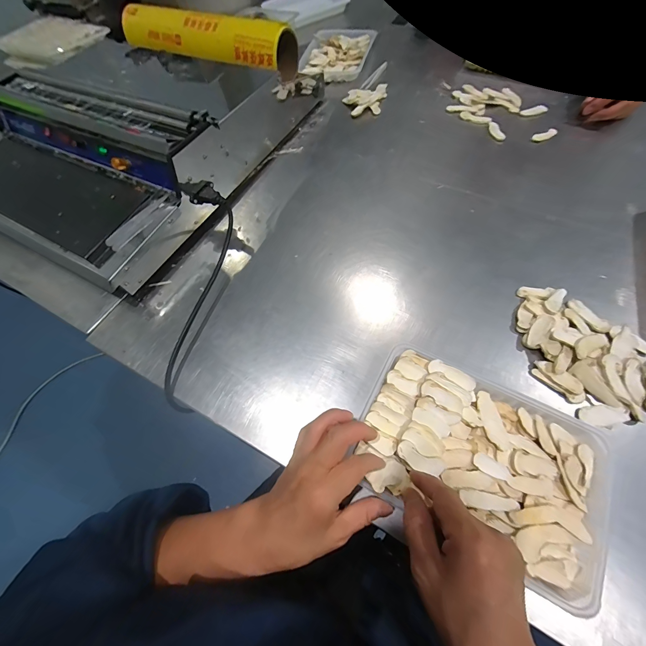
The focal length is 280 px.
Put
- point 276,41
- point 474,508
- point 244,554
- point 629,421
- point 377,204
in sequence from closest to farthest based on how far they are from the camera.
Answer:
point 244,554, point 474,508, point 629,421, point 377,204, point 276,41

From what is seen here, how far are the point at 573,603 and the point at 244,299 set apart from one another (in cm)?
45.3

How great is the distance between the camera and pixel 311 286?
40.6 centimetres

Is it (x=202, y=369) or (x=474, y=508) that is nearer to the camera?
(x=474, y=508)

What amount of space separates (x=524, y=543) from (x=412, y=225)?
415 millimetres

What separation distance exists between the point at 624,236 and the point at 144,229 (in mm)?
703

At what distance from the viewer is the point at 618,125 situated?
0.532m

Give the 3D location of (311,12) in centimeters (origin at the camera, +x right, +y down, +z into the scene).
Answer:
(-3.5, -93.8, 84.6)

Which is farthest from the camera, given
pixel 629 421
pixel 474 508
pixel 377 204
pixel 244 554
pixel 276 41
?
pixel 276 41

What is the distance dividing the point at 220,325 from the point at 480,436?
13.59 inches

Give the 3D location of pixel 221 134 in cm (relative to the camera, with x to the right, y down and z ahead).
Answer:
(-15.6, -28.9, 43.1)

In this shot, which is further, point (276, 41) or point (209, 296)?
point (276, 41)

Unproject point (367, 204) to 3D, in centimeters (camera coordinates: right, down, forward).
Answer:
(7.5, -20.0, 47.2)

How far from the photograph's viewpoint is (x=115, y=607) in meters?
0.185

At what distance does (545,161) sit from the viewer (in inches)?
19.65

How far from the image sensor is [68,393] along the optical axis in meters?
1.202

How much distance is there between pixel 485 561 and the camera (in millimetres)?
179

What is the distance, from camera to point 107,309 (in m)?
0.417

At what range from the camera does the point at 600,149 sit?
1.635 ft

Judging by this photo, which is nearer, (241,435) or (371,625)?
(371,625)

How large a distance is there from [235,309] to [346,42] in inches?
29.81

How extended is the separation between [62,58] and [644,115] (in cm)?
119.0

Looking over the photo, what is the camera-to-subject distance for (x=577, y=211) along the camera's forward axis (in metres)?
0.449
